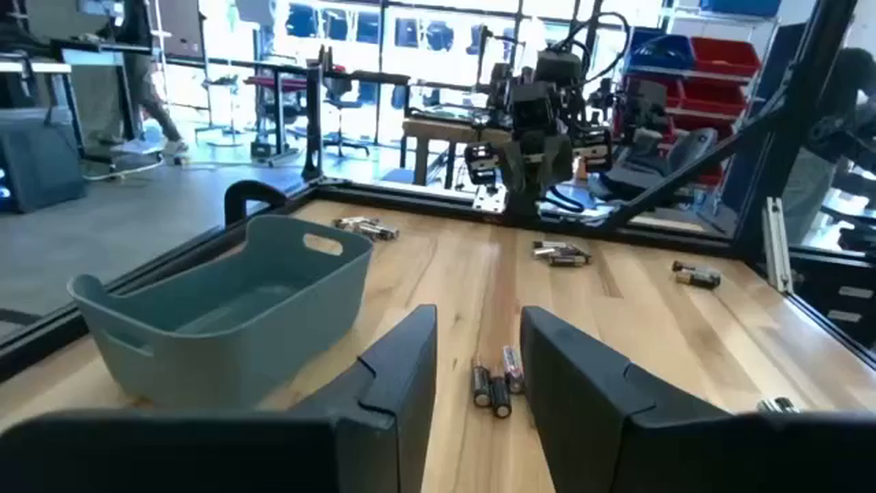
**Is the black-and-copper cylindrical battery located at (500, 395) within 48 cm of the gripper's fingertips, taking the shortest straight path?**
yep

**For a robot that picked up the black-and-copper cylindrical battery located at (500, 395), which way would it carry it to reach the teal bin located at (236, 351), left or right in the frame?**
left

